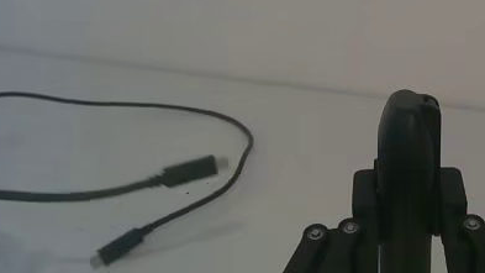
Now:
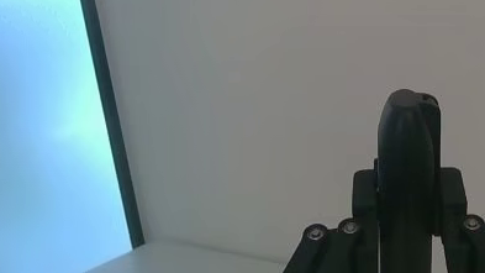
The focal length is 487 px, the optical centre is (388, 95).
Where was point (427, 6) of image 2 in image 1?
out of view
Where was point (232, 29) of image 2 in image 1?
out of view
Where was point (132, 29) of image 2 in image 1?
out of view
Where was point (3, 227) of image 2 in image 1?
out of view
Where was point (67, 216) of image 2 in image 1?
out of view
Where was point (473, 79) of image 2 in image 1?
out of view
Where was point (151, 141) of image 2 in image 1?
out of view
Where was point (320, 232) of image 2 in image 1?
on the gripper
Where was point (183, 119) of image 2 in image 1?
out of view
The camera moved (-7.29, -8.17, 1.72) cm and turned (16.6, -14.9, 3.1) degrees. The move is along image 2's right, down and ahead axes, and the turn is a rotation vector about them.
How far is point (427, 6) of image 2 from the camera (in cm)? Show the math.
Match in image 1: out of view, so can't triangulate
Depth: about 54.7 cm
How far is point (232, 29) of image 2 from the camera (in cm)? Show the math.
Match in image 1: out of view, so can't triangulate
Depth: about 67.9 cm
